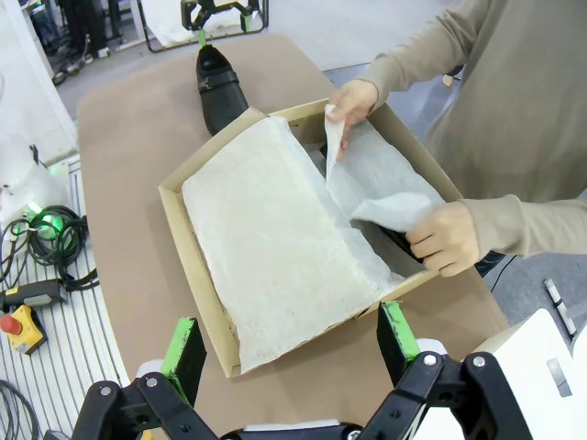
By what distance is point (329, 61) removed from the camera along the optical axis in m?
2.250

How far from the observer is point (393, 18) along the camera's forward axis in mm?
2764

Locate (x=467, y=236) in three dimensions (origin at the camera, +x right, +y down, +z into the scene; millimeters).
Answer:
(197, 12, 342)

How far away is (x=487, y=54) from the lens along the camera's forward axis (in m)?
0.423

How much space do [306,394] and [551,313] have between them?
5.007 ft

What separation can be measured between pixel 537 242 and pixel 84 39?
2.985m

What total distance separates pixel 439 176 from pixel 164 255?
465 mm

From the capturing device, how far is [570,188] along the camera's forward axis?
393 millimetres

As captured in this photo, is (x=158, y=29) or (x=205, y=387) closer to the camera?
(x=205, y=387)

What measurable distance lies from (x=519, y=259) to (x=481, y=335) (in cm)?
124.4

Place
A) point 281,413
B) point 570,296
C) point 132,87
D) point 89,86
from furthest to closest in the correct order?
1. point 89,86
2. point 570,296
3. point 132,87
4. point 281,413

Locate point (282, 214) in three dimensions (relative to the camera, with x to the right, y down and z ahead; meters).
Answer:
(-0.015, -0.016, 0.449)

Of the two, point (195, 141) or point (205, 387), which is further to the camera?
point (195, 141)

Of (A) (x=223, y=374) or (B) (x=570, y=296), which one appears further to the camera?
(B) (x=570, y=296)

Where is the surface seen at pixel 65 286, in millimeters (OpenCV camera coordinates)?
(-498, 130, 595)

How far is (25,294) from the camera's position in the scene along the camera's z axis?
538 mm

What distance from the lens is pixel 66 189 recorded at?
714 mm

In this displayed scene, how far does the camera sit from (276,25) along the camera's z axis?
249.0cm

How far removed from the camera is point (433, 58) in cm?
47.7

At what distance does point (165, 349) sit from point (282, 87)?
59.9cm

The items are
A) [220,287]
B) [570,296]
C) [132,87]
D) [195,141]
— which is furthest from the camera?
[570,296]

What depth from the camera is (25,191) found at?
0.567m

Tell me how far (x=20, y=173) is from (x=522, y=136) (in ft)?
3.129
